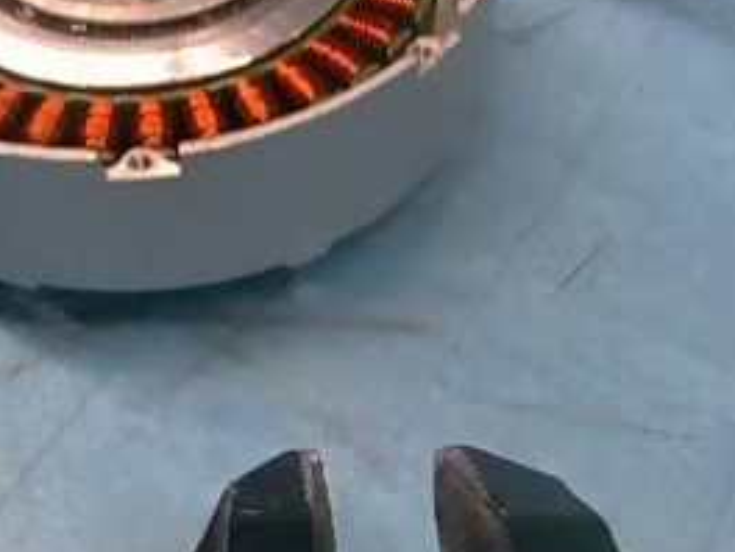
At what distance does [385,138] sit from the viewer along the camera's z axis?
0.426ft

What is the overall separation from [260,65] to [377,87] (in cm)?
1.6

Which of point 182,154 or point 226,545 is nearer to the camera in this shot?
point 226,545

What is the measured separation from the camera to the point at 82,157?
0.378 ft

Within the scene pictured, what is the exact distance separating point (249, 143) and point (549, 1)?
0.073 meters

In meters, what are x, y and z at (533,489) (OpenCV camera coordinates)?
(0.013, 0.017, 0.088)

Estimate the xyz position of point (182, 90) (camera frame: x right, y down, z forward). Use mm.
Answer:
(-22, -21, 127)

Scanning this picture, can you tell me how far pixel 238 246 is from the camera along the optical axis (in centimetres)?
12.9

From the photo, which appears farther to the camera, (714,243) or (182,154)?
(714,243)

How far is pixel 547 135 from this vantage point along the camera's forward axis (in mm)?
157

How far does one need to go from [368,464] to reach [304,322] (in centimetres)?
2.1

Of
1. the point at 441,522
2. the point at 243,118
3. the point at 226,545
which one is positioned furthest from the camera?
the point at 243,118

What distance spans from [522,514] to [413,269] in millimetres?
63

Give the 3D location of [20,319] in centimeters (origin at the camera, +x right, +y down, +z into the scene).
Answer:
(-4.4, 0.5, 13.5)

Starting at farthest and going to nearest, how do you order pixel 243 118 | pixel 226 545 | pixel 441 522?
pixel 243 118, pixel 441 522, pixel 226 545

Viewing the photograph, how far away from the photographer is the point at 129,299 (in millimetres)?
137

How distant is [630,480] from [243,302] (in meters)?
0.051

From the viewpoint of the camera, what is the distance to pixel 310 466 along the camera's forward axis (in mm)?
95

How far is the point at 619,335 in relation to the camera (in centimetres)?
13.9

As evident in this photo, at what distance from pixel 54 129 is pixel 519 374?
6.2 cm

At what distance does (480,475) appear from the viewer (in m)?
0.092

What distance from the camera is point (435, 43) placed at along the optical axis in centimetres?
13.0
